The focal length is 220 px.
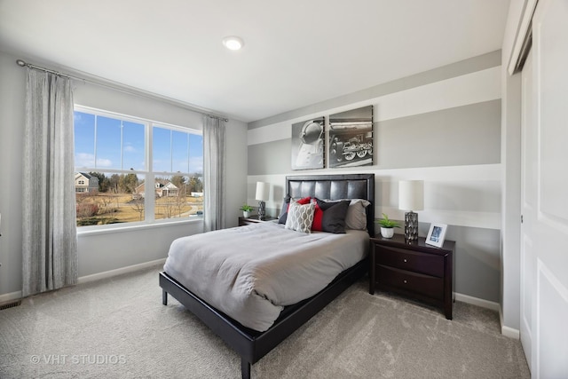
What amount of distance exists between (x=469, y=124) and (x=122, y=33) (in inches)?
140

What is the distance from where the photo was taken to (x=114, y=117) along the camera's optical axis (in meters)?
3.22

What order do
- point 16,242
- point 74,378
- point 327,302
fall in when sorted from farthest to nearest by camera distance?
1. point 16,242
2. point 327,302
3. point 74,378

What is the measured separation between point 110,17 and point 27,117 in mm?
1602

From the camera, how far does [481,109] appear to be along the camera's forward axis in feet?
7.66

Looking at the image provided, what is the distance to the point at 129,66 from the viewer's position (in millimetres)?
2600

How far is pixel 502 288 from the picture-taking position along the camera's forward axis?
6.59 ft

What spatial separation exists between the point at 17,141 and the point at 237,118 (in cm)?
303

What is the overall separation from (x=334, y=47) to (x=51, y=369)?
11.3 ft

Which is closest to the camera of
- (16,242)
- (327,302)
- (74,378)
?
(74,378)

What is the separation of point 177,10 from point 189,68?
3.03 feet

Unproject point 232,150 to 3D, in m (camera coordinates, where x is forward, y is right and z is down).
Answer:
(4.57, -1.04, -0.80)

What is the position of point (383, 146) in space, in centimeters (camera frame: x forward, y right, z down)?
(299, 133, -57)

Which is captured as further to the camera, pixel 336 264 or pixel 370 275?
pixel 370 275

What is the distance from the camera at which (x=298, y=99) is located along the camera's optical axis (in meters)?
3.59

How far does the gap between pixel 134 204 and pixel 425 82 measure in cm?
431

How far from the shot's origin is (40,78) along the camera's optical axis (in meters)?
2.52

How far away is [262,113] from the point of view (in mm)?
4246

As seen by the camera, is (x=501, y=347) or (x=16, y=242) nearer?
(x=501, y=347)

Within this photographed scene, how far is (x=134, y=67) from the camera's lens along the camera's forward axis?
2.64 meters

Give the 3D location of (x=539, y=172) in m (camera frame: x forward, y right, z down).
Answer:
(1.01, 1.15, -0.08)

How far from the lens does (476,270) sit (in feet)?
7.75

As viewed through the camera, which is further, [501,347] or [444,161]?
[444,161]
